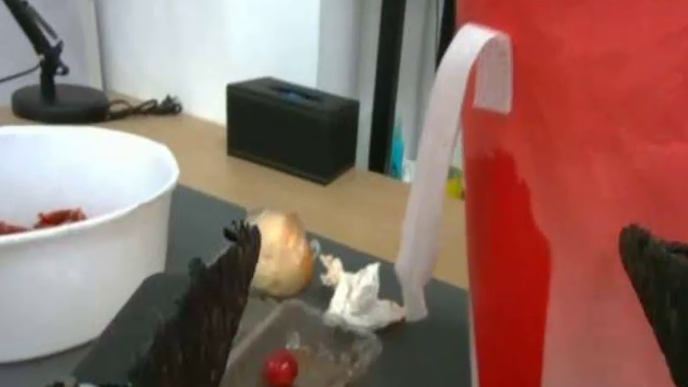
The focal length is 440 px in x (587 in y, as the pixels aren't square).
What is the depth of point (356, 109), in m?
0.808
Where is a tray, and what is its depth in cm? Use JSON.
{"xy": [334, 355], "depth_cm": 41.7}
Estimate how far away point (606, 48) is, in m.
0.130
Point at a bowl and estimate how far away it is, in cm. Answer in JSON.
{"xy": [51, 285], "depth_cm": 33.7}
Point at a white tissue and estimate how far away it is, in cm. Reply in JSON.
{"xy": [355, 306], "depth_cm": 44.2}
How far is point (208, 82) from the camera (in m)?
0.923
